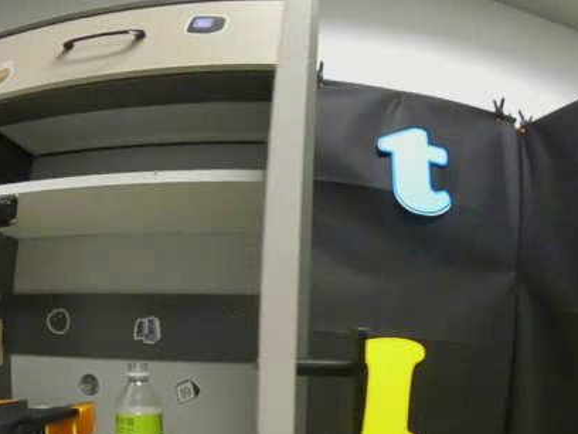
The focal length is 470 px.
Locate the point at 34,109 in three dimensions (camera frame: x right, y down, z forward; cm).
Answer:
(-36.0, -20.2, 57.3)

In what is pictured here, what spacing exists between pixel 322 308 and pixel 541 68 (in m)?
1.360

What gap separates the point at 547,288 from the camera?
0.980 metres

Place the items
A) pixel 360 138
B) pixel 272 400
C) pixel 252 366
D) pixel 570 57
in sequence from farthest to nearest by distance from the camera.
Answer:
1. pixel 570 57
2. pixel 360 138
3. pixel 252 366
4. pixel 272 400

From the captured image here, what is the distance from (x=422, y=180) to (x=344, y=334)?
49.0cm

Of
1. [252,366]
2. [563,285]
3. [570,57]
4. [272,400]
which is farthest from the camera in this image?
[570,57]

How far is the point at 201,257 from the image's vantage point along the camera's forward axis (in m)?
0.741

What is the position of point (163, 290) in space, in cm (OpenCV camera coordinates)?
(-20.8, 12.9, 72.2)

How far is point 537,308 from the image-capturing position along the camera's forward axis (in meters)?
0.995

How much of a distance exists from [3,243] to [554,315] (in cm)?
118.4

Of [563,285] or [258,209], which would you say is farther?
[563,285]

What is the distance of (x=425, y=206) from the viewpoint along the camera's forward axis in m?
1.107

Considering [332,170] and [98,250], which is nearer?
[98,250]

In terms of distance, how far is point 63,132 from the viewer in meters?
0.679

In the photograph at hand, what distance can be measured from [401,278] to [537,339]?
391mm

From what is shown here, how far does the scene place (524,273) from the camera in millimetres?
1074

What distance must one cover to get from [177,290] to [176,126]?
0.300 meters

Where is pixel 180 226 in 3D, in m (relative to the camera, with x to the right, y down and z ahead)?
(-0.165, 0.011, 0.684)

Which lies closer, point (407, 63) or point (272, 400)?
point (272, 400)

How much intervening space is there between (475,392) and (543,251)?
446 mm

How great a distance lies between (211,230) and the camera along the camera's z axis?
28.22 inches

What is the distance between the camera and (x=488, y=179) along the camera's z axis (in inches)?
46.75

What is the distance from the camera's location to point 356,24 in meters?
1.377
